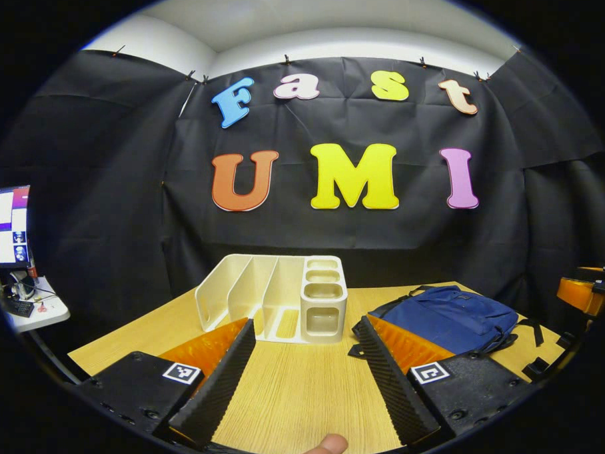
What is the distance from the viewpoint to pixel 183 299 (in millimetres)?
584

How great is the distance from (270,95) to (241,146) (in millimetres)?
338

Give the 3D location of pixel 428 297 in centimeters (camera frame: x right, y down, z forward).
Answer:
(31.3, 20.0, 43.1)

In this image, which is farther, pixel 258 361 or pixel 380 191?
pixel 380 191

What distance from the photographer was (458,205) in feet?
2.19

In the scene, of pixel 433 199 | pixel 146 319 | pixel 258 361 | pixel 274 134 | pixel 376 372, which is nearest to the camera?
pixel 376 372

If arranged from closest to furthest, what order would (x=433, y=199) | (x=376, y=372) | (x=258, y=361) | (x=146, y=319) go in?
(x=376, y=372)
(x=258, y=361)
(x=146, y=319)
(x=433, y=199)

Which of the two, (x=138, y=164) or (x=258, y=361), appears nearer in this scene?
(x=258, y=361)

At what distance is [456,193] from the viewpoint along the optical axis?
0.67 m

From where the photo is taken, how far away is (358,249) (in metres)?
0.78

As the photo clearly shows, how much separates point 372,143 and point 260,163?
1.539 ft

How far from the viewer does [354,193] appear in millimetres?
786

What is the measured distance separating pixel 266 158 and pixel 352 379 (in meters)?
0.88

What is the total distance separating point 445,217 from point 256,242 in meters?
0.77

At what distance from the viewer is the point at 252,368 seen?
30.0 centimetres

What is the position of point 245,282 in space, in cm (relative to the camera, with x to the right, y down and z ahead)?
(-15.2, 16.5, 52.4)

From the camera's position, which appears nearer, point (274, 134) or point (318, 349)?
point (318, 349)

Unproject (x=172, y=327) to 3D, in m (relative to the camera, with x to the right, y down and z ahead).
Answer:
(-0.333, 0.282, 0.402)

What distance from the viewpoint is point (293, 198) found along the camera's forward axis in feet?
2.69

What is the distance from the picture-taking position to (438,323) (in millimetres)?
333

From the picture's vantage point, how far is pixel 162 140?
81.7cm

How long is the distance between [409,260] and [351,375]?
0.59 meters

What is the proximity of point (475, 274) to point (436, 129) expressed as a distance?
2.321 feet
